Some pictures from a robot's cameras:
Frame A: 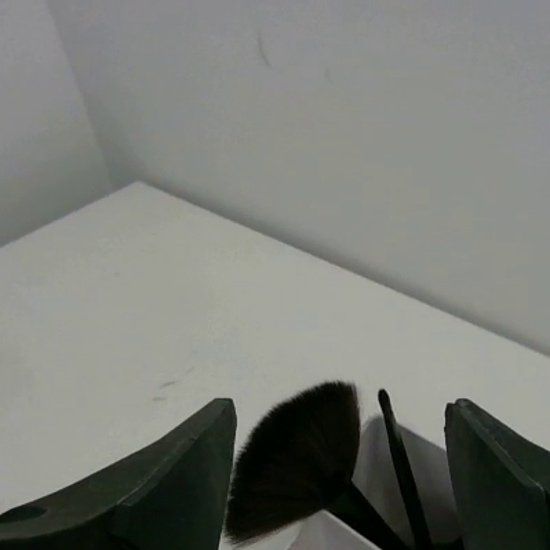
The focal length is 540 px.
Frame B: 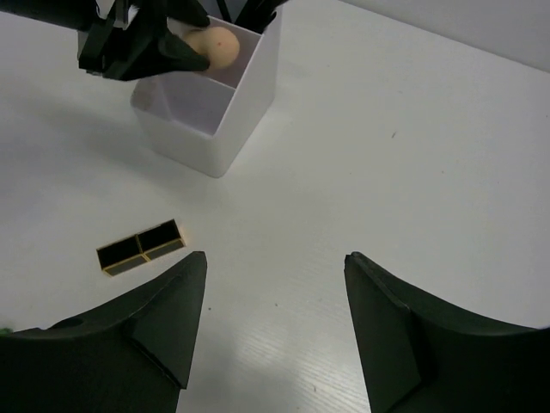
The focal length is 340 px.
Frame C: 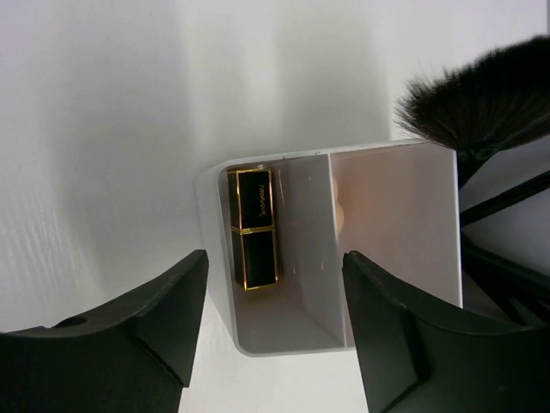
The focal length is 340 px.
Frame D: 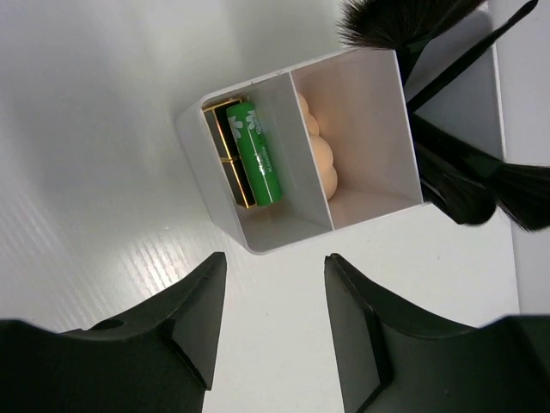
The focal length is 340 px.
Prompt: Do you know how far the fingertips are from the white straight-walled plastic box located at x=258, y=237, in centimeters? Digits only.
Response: 7.2

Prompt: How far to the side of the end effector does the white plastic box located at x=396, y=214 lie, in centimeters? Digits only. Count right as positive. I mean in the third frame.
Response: +6.6

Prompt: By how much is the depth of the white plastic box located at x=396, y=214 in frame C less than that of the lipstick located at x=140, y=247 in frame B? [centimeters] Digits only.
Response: 11.8

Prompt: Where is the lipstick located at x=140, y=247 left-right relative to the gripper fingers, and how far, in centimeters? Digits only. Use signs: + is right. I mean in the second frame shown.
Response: -12.3

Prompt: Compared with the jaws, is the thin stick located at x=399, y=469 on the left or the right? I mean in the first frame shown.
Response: right

